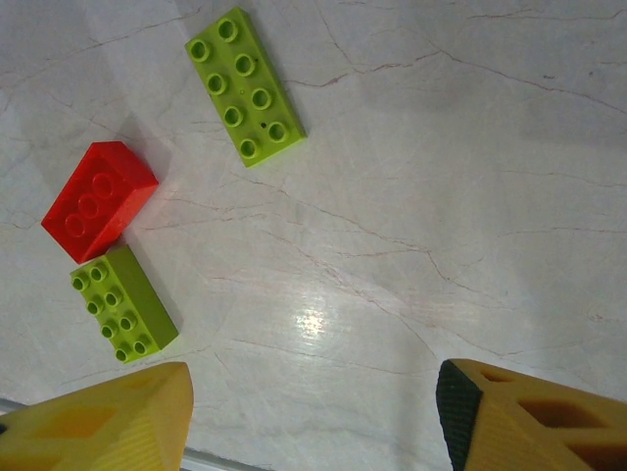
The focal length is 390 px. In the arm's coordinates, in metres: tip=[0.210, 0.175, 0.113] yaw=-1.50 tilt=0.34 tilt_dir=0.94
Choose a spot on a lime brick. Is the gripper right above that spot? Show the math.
Lime brick: pixel (227, 54)
Going straight down, the gripper lands at: (368, 258)
Offset right in the picture ≈ -0.062 m
Offset up in the picture ≈ 0.096 m
Picture right, in the arm's axes = (cos(yaw), sin(yaw)) = (cos(-1.50), sin(-1.50)) = (0.071, -0.997)
Picture up, in the arm's axes = (-sin(yaw), cos(yaw)) = (0.997, 0.071)
Move = offset right × picture right + offset up × picture up = -0.062 × (0.071, -0.997) + 0.096 × (0.997, 0.071) = (0.091, 0.069) m
New position = tip + move = (0.210, 0.175) + (0.091, 0.069) = (0.301, 0.244) m
Length of the move = √(0.091² + 0.069²) = 0.114 m
Lined up (within 0.02 m)? 0.114 ≥ 0.02, so no
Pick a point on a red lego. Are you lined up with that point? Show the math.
Red lego: pixel (112, 183)
Going straight down, the gripper lands at: (368, 258)
Offset right in the picture ≈ -0.126 m
Offset up in the picture ≈ 0.038 m
Picture right, in the arm's axes = (cos(yaw), sin(yaw)) = (cos(-1.50), sin(-1.50)) = (0.071, -0.997)
Picture up, in the arm's axes = (-sin(yaw), cos(yaw)) = (0.997, 0.071)
Move = offset right × picture right + offset up × picture up = -0.126 × (0.071, -0.997) + 0.038 × (0.997, 0.071) = (0.029, 0.128) m
New position = tip + move = (0.210, 0.175) + (0.029, 0.128) = (0.239, 0.303) m
Length of the move = √(0.029² + 0.128²) = 0.131 m
Lined up (within 0.02 m)? 0.131 ≥ 0.02, so no
